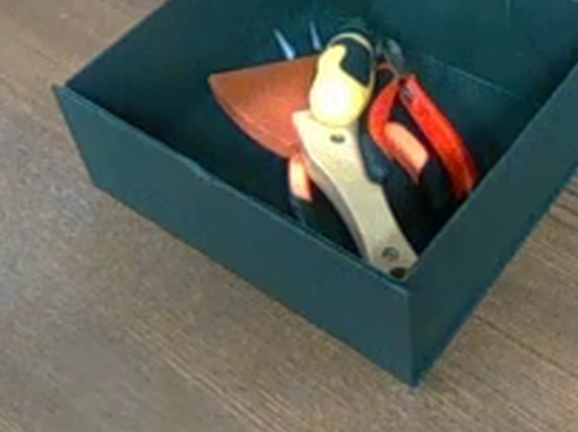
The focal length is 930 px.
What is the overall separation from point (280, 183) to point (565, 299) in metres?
0.154

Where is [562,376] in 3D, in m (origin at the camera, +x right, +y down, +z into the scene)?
(0.120, 0.070, 0.405)

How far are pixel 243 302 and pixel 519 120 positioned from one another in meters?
0.177

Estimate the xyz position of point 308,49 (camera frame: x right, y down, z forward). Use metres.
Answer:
(0.012, -0.098, 0.538)

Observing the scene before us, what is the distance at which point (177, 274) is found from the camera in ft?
1.511

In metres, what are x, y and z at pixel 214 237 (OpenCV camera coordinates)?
(-0.034, 0.009, 0.441)

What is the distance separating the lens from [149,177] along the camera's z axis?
1.439 feet

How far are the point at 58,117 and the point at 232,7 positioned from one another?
12.2cm

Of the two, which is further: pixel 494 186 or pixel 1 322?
pixel 1 322

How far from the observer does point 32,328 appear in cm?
45.1

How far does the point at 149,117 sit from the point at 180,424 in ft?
0.534

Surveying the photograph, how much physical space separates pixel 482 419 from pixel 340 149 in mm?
140

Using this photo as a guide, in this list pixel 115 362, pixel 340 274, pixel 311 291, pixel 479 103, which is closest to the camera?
pixel 340 274

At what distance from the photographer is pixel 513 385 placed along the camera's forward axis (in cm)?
40.5

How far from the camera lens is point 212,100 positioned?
51.2 centimetres

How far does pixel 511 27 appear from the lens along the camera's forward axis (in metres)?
0.469

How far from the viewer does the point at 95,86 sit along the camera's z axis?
0.446m

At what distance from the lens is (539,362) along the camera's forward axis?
1.345 ft

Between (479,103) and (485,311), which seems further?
(479,103)

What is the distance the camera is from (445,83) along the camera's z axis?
20.24 inches

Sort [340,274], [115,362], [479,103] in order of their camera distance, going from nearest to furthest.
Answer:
[340,274] → [115,362] → [479,103]

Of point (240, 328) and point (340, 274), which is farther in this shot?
point (240, 328)

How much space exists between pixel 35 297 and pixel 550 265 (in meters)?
0.250
